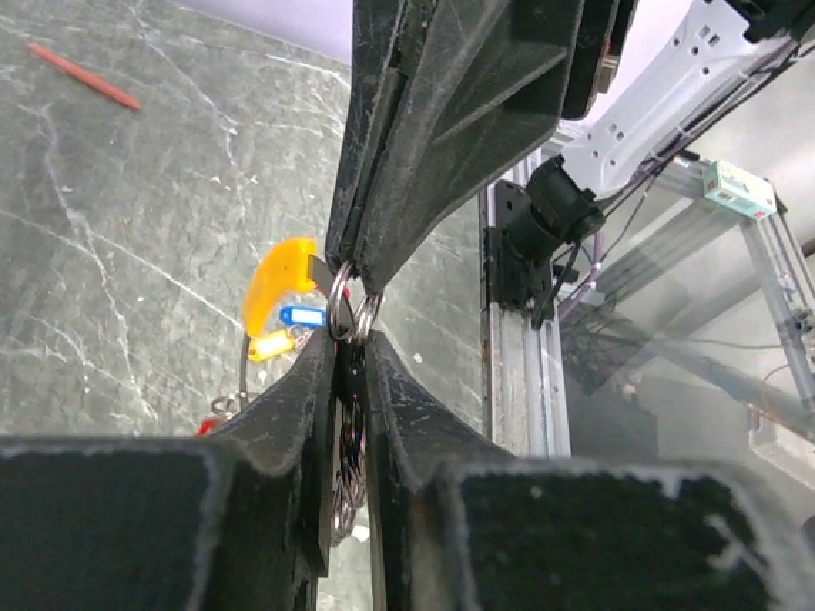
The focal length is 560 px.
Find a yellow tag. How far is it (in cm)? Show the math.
Position in the image: (275, 343)
Opposite edges: (247, 353), (292, 337)
Apparent size = √((292 − 247)² + (353 − 337)²) = 48 px
Real size ≈ 4.5 cm
Depth = focal length × real size / apparent size = 560 × 4.5 / 48 = 52.5 cm
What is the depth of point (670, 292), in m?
1.026
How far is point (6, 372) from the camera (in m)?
0.443
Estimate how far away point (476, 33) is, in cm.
11.1
